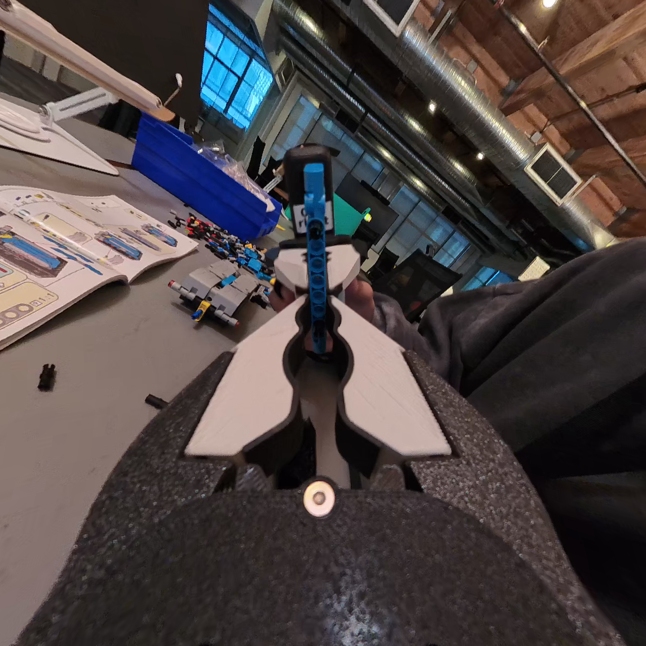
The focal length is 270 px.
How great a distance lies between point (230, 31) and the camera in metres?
4.762

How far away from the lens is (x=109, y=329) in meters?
0.208

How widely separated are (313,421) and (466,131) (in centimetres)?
438.2

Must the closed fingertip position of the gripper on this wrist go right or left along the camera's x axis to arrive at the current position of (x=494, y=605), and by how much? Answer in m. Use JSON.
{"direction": "right", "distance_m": 0.025}

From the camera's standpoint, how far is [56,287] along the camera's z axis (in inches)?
7.54

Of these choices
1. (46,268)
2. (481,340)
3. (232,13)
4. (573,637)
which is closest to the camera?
(573,637)

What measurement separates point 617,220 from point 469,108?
108.72 inches

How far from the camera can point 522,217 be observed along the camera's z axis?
4817 millimetres

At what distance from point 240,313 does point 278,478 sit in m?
0.215

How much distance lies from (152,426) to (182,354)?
0.183 metres

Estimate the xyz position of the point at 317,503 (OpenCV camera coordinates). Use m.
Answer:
(-0.001, 0.035, 0.053)

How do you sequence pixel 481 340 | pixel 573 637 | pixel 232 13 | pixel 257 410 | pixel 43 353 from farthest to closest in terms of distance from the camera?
pixel 232 13
pixel 481 340
pixel 43 353
pixel 257 410
pixel 573 637

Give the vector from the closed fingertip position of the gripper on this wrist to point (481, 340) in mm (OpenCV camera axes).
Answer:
(208, 38, 201)

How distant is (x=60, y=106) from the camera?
0.418 metres

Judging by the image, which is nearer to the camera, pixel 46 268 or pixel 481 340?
pixel 46 268

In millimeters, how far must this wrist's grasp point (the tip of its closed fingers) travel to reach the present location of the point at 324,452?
162

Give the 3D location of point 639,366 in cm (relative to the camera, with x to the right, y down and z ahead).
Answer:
(26.0, 3.6, 22.3)

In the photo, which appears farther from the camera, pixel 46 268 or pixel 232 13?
pixel 232 13

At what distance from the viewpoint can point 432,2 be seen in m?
3.045

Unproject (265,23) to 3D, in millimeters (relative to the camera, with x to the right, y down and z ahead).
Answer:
(-894, -4669, 4223)

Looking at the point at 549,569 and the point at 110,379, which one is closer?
the point at 549,569

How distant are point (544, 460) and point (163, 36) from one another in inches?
29.20

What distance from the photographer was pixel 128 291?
0.838 ft

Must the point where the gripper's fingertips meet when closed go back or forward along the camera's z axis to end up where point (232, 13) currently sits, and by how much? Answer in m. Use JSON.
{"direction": "forward", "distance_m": 4.014}

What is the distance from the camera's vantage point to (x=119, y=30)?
349 mm

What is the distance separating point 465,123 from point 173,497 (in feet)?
14.488

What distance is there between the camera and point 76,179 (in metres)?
0.366
